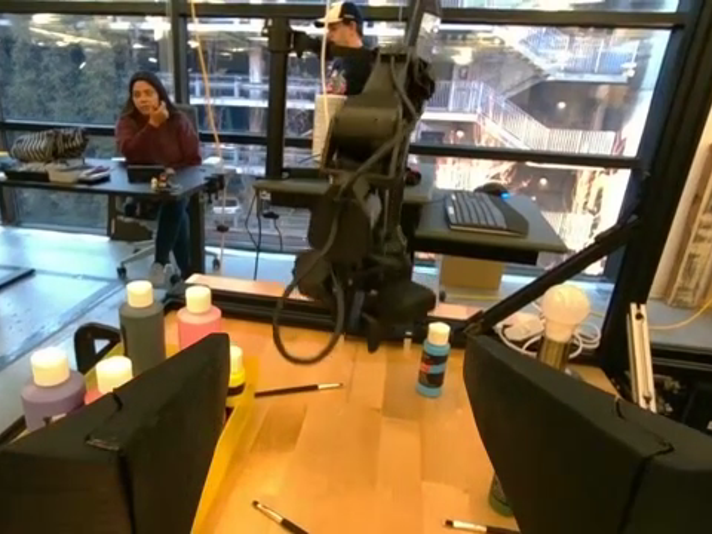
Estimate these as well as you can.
The axial distance from the jaws to the white cap at x=48, y=361 is 0.242 m.
The lateral shift required before the jaws line up with the white cap at x=48, y=361 is 0.216 m to the left.
